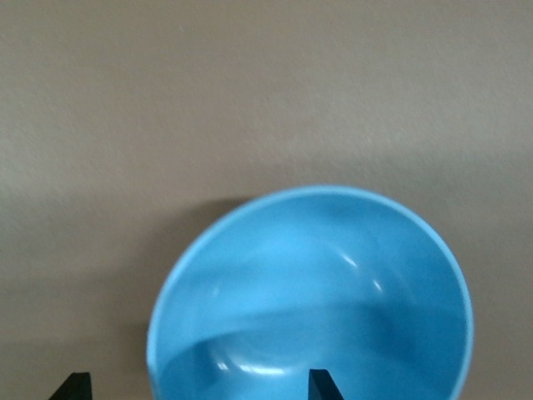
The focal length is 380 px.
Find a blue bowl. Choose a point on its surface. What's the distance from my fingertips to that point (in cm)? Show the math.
Where the fingertips would meet: at (201, 379), depth ≈ 16.4 cm
Blue bowl: at (320, 277), depth ≈ 18.9 cm
Forward = object depth - fingertip depth = 18.9 - 16.4 = 2.5 cm
Right of the fingertips ≈ 5.8 cm
Down from the fingertips ≈ -4.2 cm
Distance = √(forward² + right² + down²) = √(2.5² + 5.8² + (-4.2)²) = 7.6 cm
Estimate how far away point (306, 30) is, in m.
0.182
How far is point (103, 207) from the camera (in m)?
0.186
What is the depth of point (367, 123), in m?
0.191
